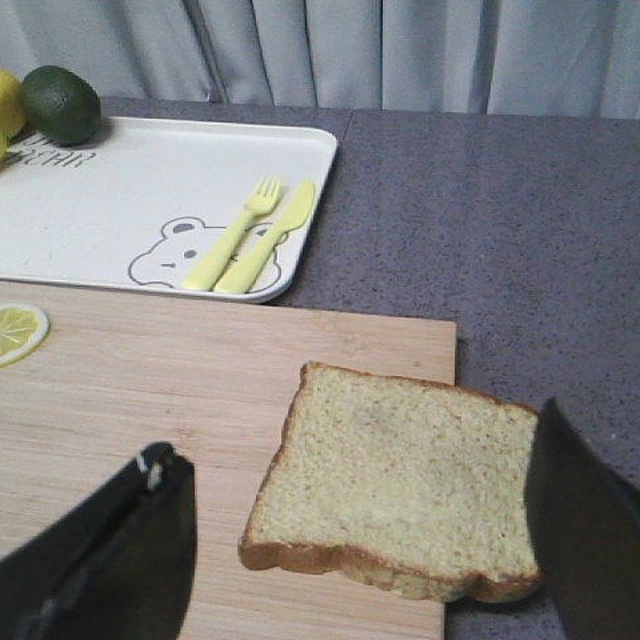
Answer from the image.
Q: What distance along the pointing axis separates the jaws from the wooden cutting board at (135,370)?
A. 6 inches
B. 10 inches
A: B. 10 inches
Q: What distance along the pointing axis separates the jaws from the bread?
A. 5 inches
B. 2 inches
C. 7 inches
D. 3 inches
A: C. 7 inches
Q: Determine if the wooden cutting board is positioned left of the end effector.
A. Yes
B. No
A: A. Yes
Q: sideways + vertical offset from gripper axis to the bread
A. right 1 inch / up 5 inches
B. left 1 inch / up 5 inches
C. left 1 inch / down 5 inches
D. right 1 inch / down 5 inches
A: D. right 1 inch / down 5 inches
